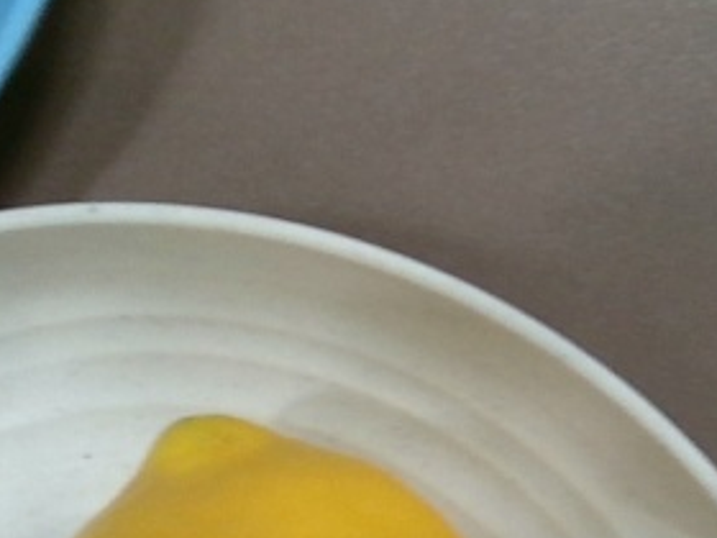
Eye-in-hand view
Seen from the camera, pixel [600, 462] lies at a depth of 141 mm.
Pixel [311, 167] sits 162 mm from the camera.
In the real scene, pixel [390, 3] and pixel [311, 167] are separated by 28 mm, point to point.
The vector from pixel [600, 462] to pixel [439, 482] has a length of 25 mm.
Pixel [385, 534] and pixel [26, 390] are 63 mm apart.
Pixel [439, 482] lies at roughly 150 mm from the camera.
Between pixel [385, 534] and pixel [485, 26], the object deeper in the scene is pixel [485, 26].
